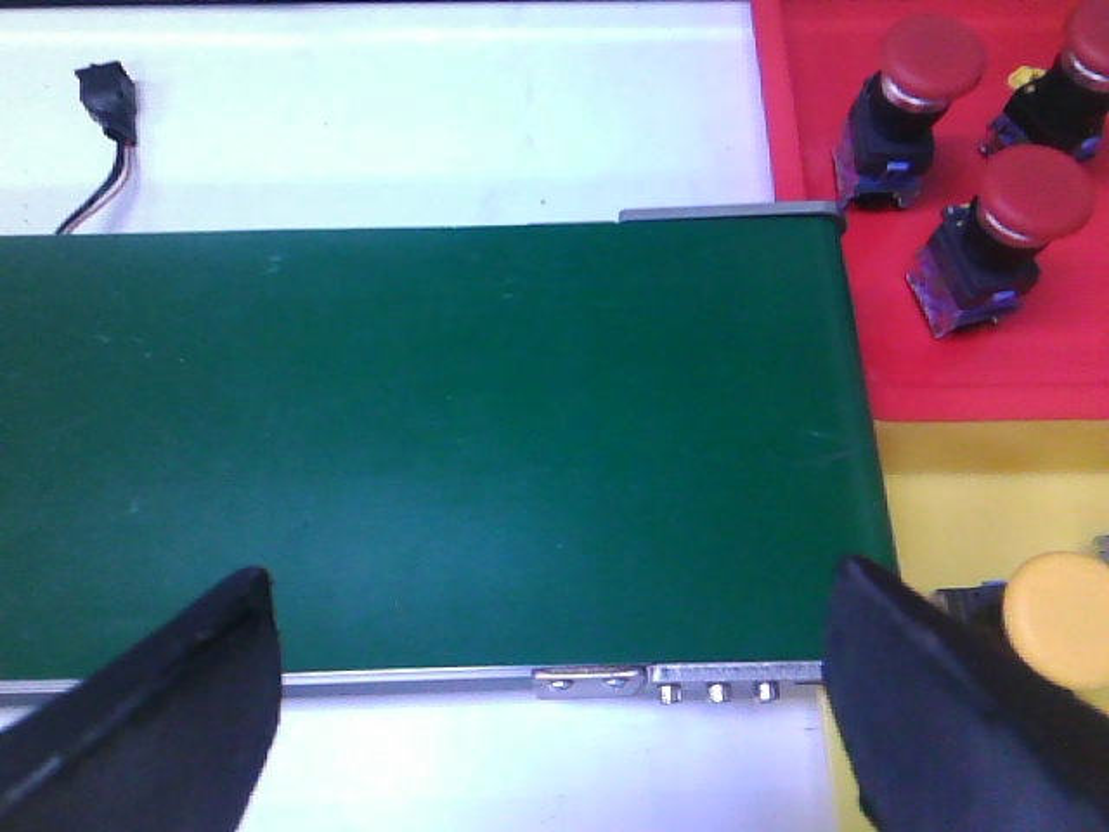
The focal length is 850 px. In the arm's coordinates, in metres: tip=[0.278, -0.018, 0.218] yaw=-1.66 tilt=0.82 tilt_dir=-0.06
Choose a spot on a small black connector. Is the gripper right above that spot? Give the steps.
Small black connector: at (110, 103)
Going straight down, the gripper lands at: (590, 747)
Error right in the picture ≈ -0.208 m
Error up in the picture ≈ 0.274 m
Picture right, in the arm's axes = (cos(yaw), sin(yaw)) = (cos(-1.66), sin(-1.66)) = (-0.089, -0.996)
Picture up, in the arm's axes = (-sin(yaw), cos(yaw)) = (0.996, -0.089)
Move = error right × picture right + error up × picture up = -0.208 × (-0.089, -0.996) + 0.274 × (0.996, -0.089) = (0.291, 0.183) m
Target = tip + move = (0.278, -0.018) + (0.291, 0.183) = (0.569, 0.165) m
Length of the move = √(0.291² + 0.183²) = 0.344 m
Lined up (within 0.02 m)? 0.344 ≥ 0.02, so no
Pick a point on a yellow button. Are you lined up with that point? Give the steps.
Yellow button: at (1057, 597)
Going straight down, the gripper lands at: (590, 747)
Error right in the picture ≈ 0.132 m
Error up in the picture ≈ 0.032 m
Picture right, in the arm's axes = (cos(yaw), sin(yaw)) = (cos(-1.66), sin(-1.66)) = (-0.089, -0.996)
Picture up, in the arm's axes = (-sin(yaw), cos(yaw)) = (0.996, -0.089)
Move = error right × picture right + error up × picture up = 0.132 × (-0.089, -0.996) + 0.032 × (0.996, -0.089) = (0.020, -0.134) m
Target = tip + move = (0.278, -0.018) + (0.020, -0.134) = (0.298, -0.152) m
Length of the move = √(0.020² + (-0.134)²) = 0.135 m
Lined up (within 0.02 m)? 0.135 ≥ 0.02, so no
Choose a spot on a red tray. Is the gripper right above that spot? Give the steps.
Red tray: at (1037, 364)
Going straight down, the gripper lands at: (590, 747)
Error right in the picture ≈ 0.185 m
Error up in the picture ≈ 0.140 m
Picture right, in the arm's axes = (cos(yaw), sin(yaw)) = (cos(-1.66), sin(-1.66)) = (-0.089, -0.996)
Picture up, in the arm's axes = (-sin(yaw), cos(yaw)) = (0.996, -0.089)
Move = error right × picture right + error up × picture up = 0.185 × (-0.089, -0.996) + 0.140 × (0.996, -0.089) = (0.123, -0.197) m
Target = tip + move = (0.278, -0.018) + (0.123, -0.197) = (0.401, -0.215) m
Length of the move = √(0.123² + (-0.197)²) = 0.232 m
Lined up (within 0.02 m)? 0.232 ≥ 0.02, so no
